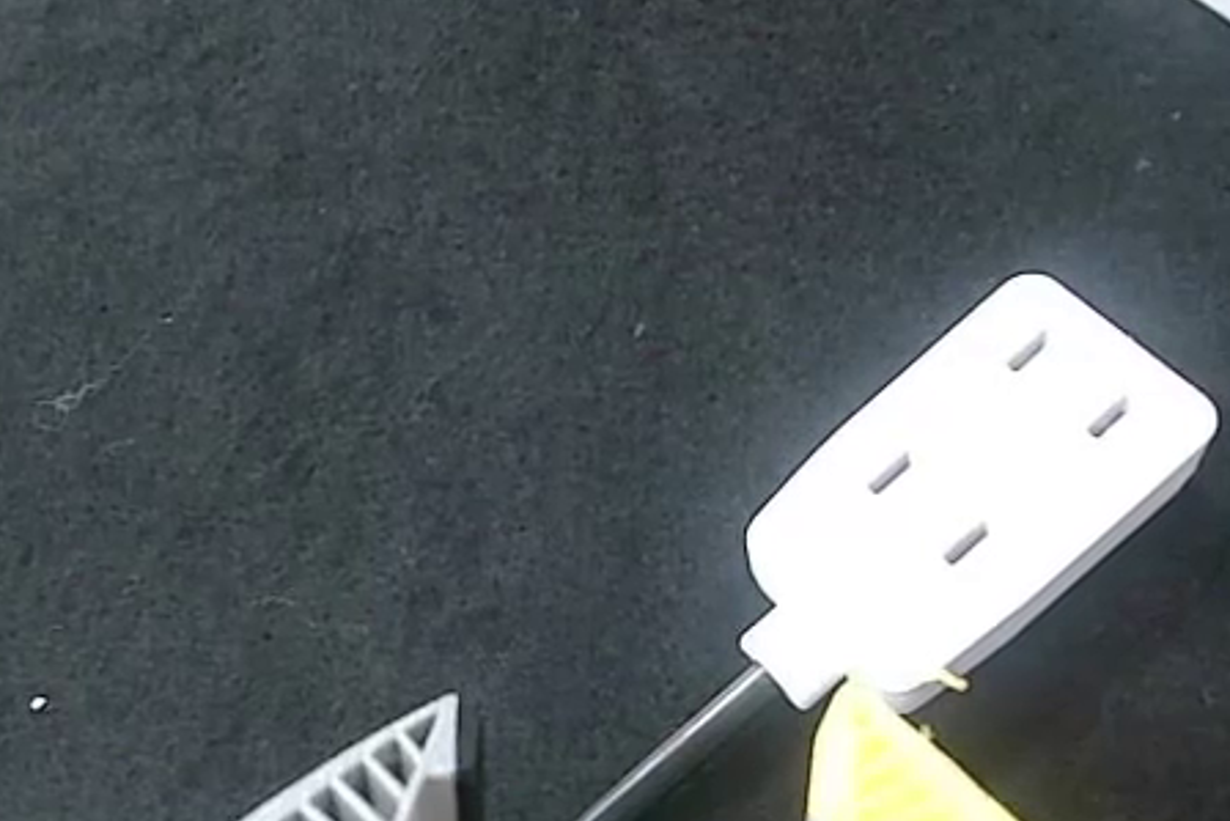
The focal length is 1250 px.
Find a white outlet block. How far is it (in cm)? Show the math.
Pixel: (1036, 435)
Opposite edges: (770, 671), (1138, 345)
Size in pixels = sqrt((1138 - 770)^2 + (671 - 345)^2) = 492 px
Physical size ≈ 5.6 cm
Depth = focal length * physical size / size in pixels = 1250 * 5.6 / 492 = 14.2 cm
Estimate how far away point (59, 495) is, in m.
0.197
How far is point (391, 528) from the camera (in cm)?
18.1
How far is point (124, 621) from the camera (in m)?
0.187
